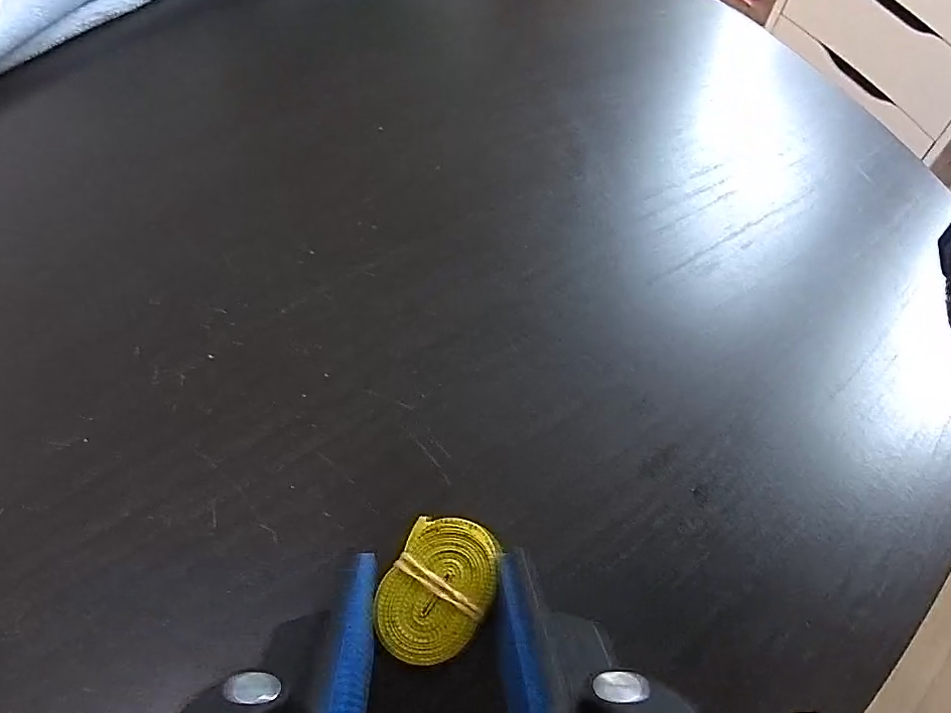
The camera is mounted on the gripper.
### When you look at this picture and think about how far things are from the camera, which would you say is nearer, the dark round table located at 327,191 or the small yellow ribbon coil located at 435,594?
the small yellow ribbon coil

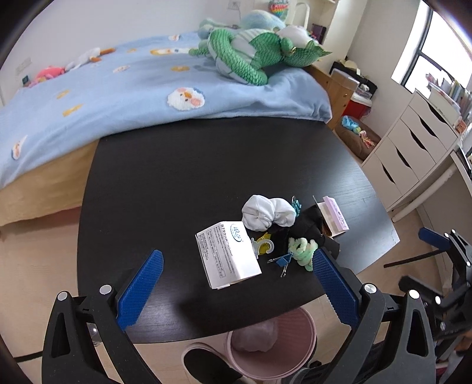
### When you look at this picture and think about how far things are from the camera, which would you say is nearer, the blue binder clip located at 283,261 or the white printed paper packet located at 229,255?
the white printed paper packet

